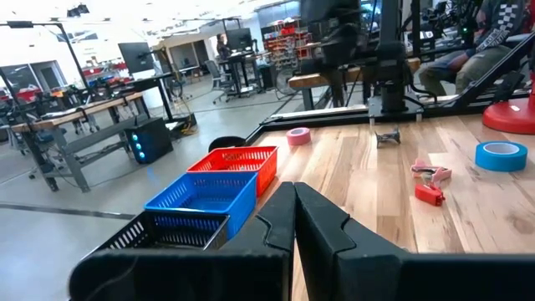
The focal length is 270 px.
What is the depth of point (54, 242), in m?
2.148
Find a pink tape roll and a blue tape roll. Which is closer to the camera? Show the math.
Pink tape roll: pixel (298, 135), depth ≈ 67.0 cm
Blue tape roll: pixel (500, 155), depth ≈ 39.3 cm
Depths: 39.3 < 67.0
Closer: blue tape roll
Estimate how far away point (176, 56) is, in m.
5.113
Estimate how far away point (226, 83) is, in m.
5.563
